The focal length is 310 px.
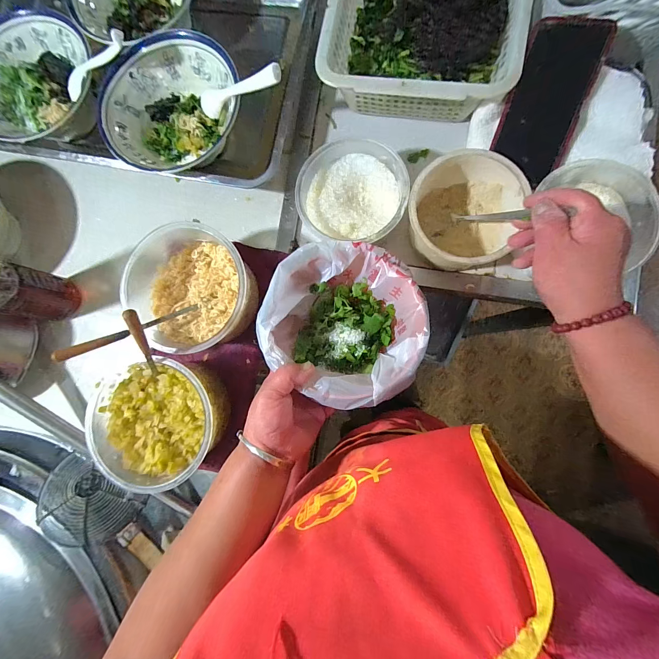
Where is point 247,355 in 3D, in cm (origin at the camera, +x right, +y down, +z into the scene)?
(-12.0, 3.8, 46.2)

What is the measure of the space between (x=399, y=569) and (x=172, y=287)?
1.369 feet

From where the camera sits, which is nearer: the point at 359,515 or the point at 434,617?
the point at 434,617

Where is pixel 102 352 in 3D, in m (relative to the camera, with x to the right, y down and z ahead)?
(-0.347, 0.036, 0.480)

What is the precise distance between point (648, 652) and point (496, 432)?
1.263 m

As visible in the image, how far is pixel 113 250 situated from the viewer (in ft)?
1.639

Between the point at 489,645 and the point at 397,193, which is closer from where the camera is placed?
the point at 489,645

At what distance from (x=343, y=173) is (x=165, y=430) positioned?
406mm

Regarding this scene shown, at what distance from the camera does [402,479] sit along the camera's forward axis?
24.9 centimetres

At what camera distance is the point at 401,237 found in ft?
1.469

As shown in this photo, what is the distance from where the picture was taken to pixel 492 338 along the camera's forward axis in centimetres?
126.8

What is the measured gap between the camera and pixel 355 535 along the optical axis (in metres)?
0.214

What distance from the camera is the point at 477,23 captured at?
37.5 cm

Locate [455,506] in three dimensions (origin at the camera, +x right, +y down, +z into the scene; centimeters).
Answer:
(8.0, 11.1, 19.8)

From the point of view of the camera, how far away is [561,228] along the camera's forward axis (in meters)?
0.275

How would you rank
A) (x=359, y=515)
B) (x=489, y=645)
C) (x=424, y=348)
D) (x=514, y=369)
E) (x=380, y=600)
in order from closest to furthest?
(x=489, y=645) → (x=380, y=600) → (x=359, y=515) → (x=424, y=348) → (x=514, y=369)

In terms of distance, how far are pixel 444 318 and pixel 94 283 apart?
770 millimetres

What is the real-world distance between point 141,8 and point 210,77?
16.0 cm

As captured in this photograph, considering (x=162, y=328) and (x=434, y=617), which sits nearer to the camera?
(x=434, y=617)

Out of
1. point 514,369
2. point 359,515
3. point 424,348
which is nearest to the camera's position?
point 359,515

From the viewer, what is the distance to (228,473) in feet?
1.019

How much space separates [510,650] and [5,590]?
62.9 cm

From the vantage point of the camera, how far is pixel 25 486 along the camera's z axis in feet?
1.532
